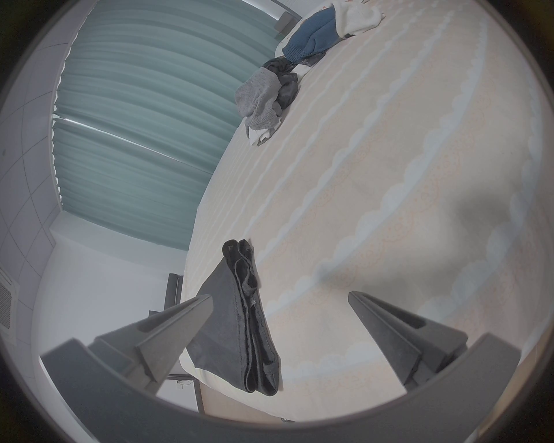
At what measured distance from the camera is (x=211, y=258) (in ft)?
1.477

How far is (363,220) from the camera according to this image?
112 millimetres

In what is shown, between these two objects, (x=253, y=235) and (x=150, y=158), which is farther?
(x=150, y=158)

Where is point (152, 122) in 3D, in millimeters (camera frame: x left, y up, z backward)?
(1215, 974, -1024)

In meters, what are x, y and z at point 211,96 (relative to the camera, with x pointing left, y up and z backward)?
(0.604, 1.156, -1.055)

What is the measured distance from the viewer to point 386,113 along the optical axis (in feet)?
0.361

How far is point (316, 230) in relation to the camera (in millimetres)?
151

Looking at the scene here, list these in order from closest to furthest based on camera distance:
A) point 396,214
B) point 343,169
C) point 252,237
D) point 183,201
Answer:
1. point 396,214
2. point 343,169
3. point 252,237
4. point 183,201

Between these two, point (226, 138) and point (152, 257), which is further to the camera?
point (152, 257)

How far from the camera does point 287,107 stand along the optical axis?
0.326m

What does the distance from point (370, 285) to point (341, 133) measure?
0.166m

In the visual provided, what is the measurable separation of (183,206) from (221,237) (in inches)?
70.42

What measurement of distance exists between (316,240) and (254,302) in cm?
12.6

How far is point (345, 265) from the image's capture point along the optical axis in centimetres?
11.4

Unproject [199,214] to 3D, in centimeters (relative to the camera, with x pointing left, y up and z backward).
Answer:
(63.7, 6.6, -115.8)

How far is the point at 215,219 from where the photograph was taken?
0.546m

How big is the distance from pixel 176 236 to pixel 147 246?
1.905 feet

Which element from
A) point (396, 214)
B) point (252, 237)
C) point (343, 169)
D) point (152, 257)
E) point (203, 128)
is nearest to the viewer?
point (396, 214)

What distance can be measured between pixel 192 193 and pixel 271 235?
187.4cm

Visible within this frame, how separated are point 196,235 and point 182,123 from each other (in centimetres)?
113.5

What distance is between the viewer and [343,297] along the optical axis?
106mm

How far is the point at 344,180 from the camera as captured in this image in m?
0.139

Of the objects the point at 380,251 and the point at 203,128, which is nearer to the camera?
the point at 380,251
